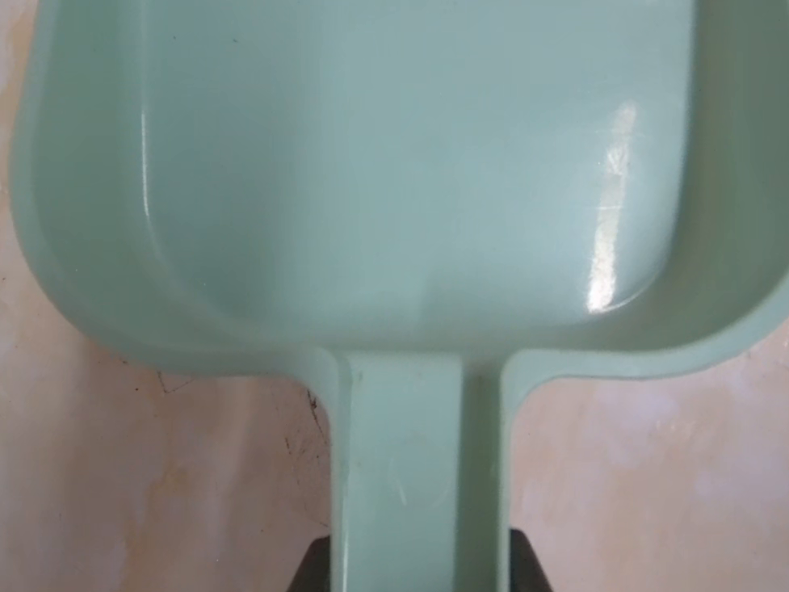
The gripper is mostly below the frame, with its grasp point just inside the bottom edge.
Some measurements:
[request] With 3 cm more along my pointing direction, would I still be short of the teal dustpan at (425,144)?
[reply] Yes
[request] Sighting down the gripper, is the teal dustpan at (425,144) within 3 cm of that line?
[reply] No
